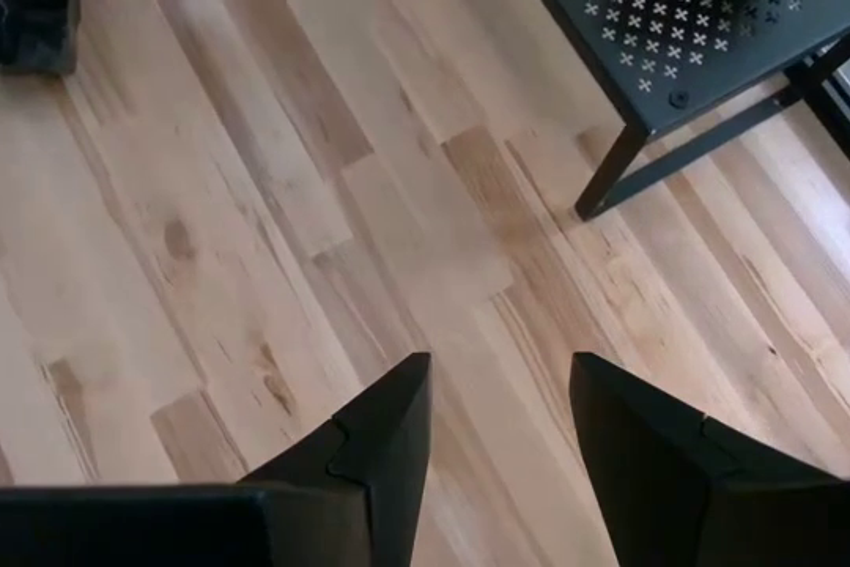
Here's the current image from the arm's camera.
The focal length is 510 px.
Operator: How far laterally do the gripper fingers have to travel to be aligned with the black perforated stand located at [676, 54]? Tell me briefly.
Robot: I'd say 9.6 cm to the right.
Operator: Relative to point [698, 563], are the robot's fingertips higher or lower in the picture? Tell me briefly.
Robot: The robot's fingertips are higher in the picture.
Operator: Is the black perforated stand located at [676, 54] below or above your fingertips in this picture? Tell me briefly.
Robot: In the picture, the black perforated stand located at [676, 54] is above the fingertips.
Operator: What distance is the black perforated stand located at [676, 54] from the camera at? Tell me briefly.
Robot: Looks like 25.2 cm.
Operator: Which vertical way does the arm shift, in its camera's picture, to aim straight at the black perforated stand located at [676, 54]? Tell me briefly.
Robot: Move the hand up.
